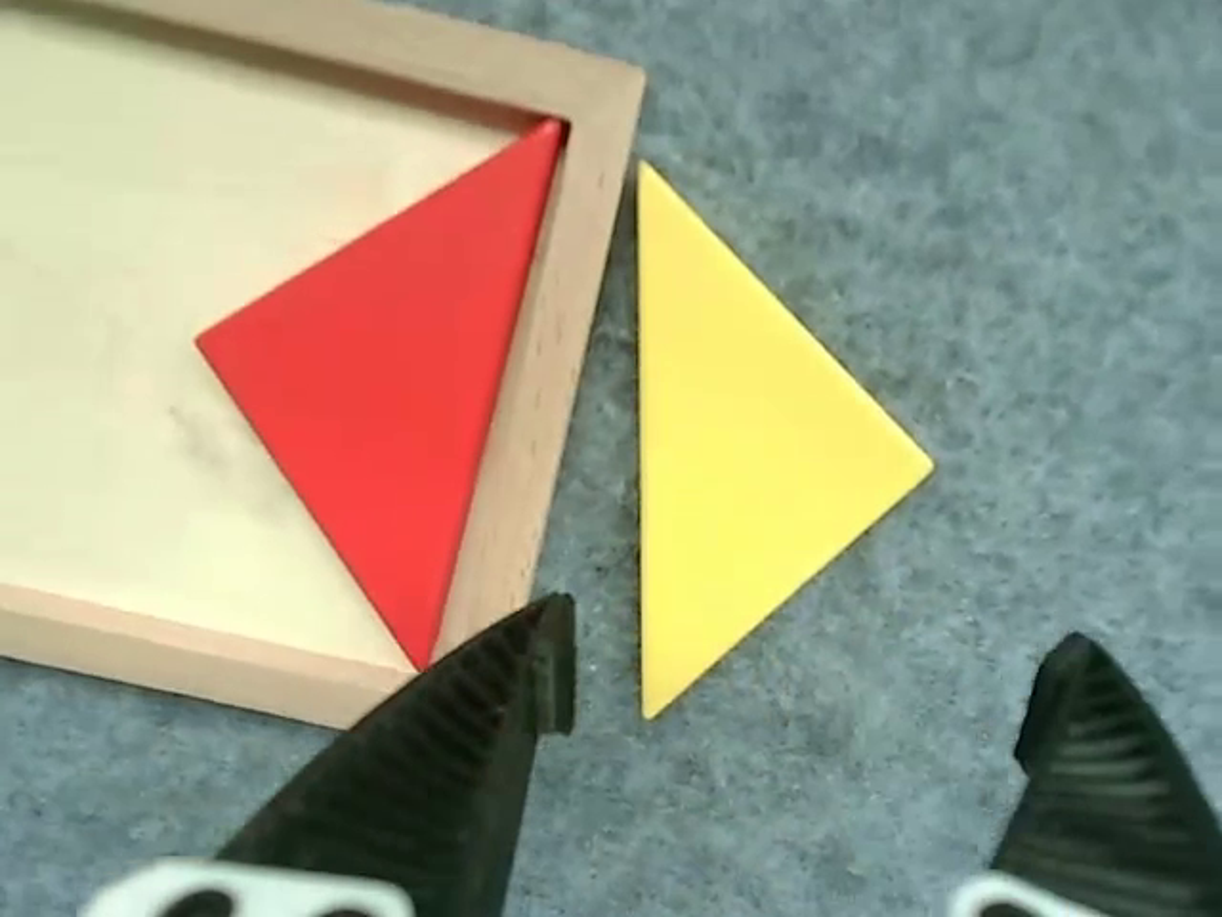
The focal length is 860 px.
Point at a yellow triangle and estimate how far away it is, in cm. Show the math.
Location: (774, 459)
Endpoints: (642, 439), (907, 437)
Size in the image = sqrt((907 - 642)**2 + (439 - 437)**2) = 265 px
Physical size ~ 4.5 cm
Distance = focal length * physical size / size in the image = 860 * 4.5 / 265 = 14.6 cm
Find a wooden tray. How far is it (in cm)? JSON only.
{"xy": [197, 148], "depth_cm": 14.0}
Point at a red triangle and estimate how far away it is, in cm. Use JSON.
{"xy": [363, 371], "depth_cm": 14.1}
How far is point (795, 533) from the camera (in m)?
0.148
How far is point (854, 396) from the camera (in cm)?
14.3
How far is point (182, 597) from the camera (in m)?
0.160
